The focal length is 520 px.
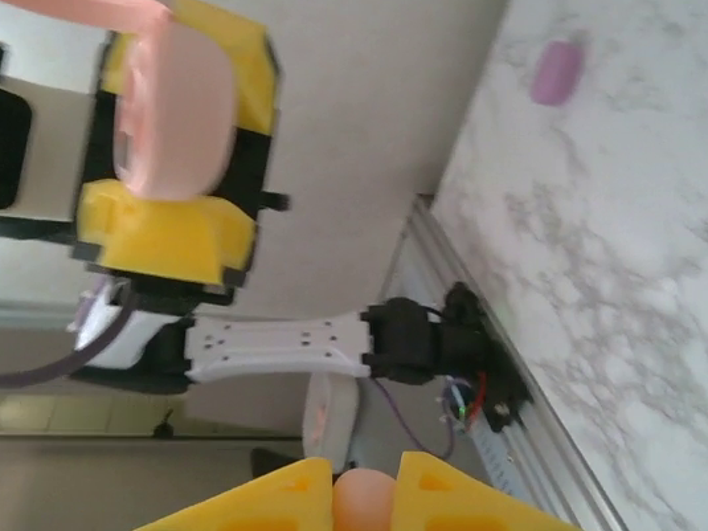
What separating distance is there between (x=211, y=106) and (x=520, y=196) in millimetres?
517

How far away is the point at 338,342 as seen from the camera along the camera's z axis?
0.540m

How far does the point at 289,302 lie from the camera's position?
92.5 centimetres

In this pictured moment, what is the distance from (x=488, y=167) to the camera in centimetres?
64.9

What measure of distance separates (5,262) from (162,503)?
251.4cm

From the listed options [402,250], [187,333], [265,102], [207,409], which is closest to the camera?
[265,102]

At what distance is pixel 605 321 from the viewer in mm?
441

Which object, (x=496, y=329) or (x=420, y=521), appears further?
(x=496, y=329)

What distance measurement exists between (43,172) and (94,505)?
314.2cm

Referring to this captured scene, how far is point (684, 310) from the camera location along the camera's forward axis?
0.371 m

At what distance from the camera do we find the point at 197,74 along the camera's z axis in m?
0.107

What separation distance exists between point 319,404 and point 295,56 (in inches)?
25.63

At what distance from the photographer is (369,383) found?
95.7cm

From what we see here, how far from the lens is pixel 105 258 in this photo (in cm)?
14.9

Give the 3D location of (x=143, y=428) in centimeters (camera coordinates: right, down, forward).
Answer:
(-129.5, 100.3, 318.0)

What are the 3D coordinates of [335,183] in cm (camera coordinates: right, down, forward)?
(-2.8, -12.5, 80.5)

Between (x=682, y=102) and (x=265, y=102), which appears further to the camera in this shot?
(x=682, y=102)

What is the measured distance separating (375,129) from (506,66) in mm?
207

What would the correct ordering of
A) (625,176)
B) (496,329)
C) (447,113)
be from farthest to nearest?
(447,113) → (496,329) → (625,176)

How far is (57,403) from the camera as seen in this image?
3111 millimetres

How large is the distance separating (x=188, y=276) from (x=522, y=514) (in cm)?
11.6

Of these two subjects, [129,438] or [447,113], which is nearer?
[447,113]

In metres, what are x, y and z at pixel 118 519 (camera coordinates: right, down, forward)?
(-1.246, 1.345, 2.708)
